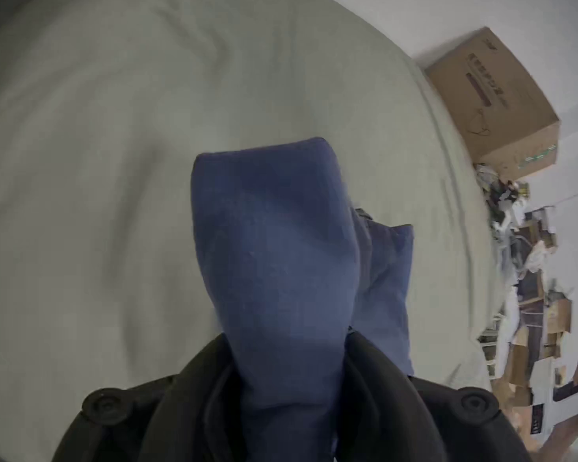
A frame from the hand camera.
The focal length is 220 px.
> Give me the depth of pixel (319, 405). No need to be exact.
I'd estimate 7 cm.
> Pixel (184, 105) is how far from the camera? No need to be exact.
Looks like 16 cm.
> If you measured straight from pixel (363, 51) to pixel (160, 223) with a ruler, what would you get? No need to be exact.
59 cm or so.
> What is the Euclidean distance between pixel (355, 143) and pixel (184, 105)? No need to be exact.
Just about 20 cm.
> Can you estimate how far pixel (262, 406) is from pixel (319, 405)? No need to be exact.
Straight line: 2 cm.
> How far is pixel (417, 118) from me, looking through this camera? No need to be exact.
Somewhere near 44 cm.
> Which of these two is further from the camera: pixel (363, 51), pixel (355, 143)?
Pixel (363, 51) lies farther out.
